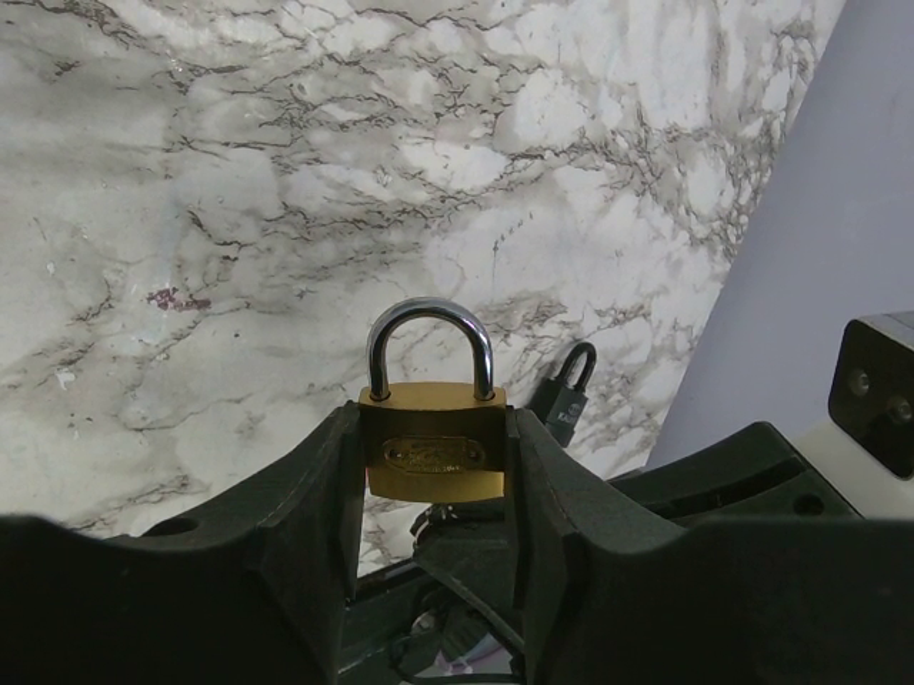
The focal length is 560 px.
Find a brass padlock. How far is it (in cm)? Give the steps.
Position in the image: (433, 435)
Opposite edges: (359, 400), (506, 400)
Span in the image = 506 - 359 = 147 px
Actual span ~ 3.6 cm
Distance from the camera = focal length * actual span / span in the image = 560 * 3.6 / 147 = 13.7 cm
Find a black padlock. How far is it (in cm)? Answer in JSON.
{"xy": [557, 403], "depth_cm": 44.6}
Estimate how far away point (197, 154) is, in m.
0.21
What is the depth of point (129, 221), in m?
0.21
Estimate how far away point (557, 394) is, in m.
0.45
